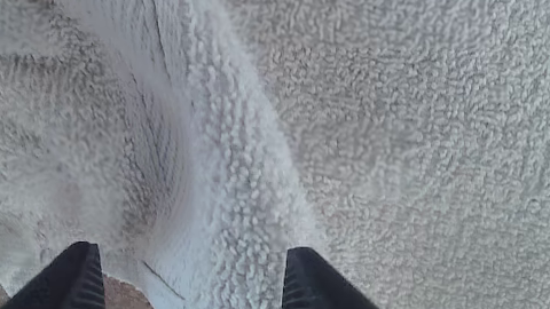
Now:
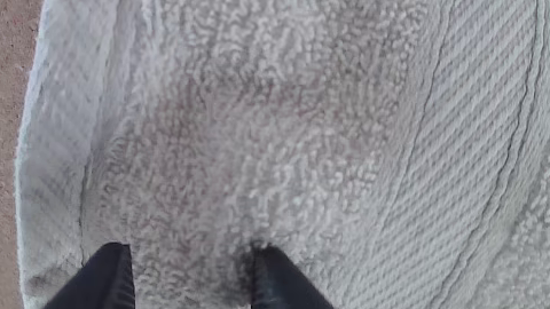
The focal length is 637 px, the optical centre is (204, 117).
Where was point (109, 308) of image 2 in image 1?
on the gripper
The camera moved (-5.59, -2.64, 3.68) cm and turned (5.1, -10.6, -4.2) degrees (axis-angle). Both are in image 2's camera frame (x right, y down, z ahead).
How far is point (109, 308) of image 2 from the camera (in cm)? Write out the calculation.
Same point in image 1: it moves with the camera, so can't triangulate
Depth by eye ~ 7.4 cm
